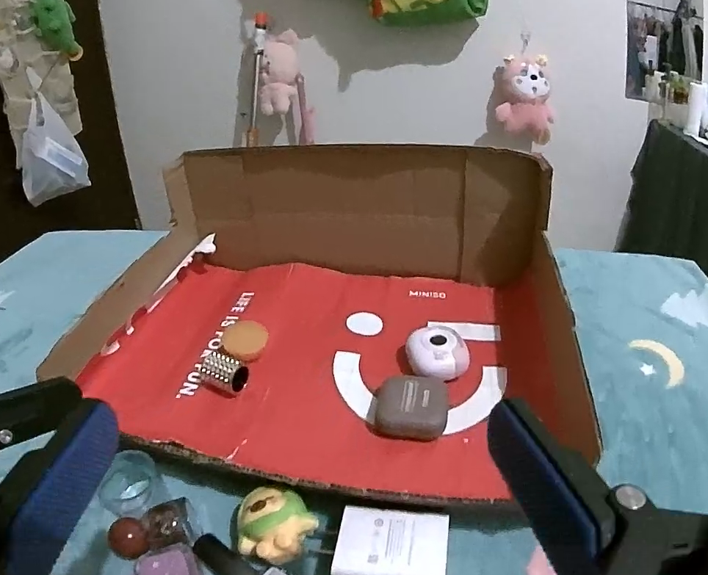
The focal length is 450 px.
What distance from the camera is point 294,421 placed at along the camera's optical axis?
0.303m

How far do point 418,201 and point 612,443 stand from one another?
0.267 meters

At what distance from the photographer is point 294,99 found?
1.244 metres

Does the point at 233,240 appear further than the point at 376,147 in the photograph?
Yes

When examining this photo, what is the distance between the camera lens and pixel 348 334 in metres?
0.384

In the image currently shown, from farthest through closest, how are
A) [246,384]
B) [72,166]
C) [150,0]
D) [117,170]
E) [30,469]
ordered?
[117,170] > [150,0] > [72,166] > [246,384] > [30,469]

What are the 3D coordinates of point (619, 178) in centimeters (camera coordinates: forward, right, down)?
(124.4, 86.8, -33.7)

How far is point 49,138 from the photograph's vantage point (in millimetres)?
994

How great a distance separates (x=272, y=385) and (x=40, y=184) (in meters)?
1.142

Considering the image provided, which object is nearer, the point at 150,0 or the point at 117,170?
the point at 150,0

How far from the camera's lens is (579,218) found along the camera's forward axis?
1343 millimetres

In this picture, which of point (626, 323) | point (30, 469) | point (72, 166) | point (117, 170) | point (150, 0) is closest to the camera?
point (30, 469)

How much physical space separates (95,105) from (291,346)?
1.431 m

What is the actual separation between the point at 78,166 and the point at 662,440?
139.5 cm

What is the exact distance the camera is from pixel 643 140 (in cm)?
116.0

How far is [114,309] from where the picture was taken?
340 millimetres

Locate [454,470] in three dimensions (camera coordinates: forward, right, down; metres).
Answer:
(0.266, 0.066, 0.116)

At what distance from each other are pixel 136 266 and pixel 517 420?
1.189ft

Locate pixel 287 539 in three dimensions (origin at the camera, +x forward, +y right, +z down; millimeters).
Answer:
(204, -31, 130)

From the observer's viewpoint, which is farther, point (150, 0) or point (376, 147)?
point (150, 0)

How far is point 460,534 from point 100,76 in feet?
5.508

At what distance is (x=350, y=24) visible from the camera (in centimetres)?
115.4

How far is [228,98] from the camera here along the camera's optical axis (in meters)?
1.348
